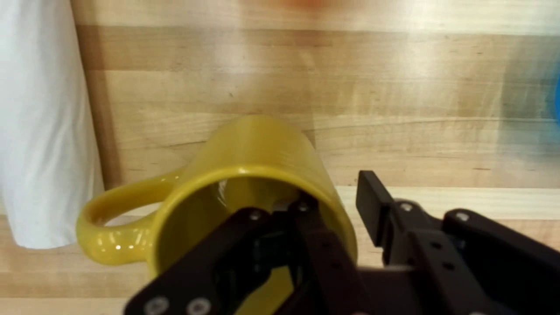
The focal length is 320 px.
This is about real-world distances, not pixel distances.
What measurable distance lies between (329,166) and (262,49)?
93 mm

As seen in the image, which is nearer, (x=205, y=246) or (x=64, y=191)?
(x=205, y=246)

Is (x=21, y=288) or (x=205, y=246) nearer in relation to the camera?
(x=205, y=246)

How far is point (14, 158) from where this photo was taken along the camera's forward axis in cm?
17.9

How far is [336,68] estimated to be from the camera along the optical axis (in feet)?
0.684

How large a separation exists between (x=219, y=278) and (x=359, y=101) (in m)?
0.161

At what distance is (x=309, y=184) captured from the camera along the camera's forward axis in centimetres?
12.2

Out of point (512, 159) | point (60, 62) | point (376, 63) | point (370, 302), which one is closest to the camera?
point (370, 302)

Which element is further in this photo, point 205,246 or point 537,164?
point 537,164

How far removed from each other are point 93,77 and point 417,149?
0.225m

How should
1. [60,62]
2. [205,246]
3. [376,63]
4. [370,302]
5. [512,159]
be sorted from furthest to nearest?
[512,159] > [376,63] > [60,62] > [205,246] > [370,302]

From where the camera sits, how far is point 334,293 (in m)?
0.074

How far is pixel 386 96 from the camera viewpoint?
0.215 m

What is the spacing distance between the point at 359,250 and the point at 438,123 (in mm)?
116

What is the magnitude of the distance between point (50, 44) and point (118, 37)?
0.040 metres

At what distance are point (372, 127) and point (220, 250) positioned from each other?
0.157 m

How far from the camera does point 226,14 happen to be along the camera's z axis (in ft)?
0.642

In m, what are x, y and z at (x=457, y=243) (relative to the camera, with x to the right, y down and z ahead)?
(0.063, 0.031, 0.115)

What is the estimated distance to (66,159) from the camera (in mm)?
188

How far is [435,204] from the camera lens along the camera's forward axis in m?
0.244

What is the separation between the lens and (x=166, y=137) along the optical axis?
225 millimetres

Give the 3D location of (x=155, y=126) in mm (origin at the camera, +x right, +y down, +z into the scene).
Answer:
(-87, -22, 222)

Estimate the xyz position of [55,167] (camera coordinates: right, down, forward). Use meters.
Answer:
(-0.131, 0.005, 0.186)
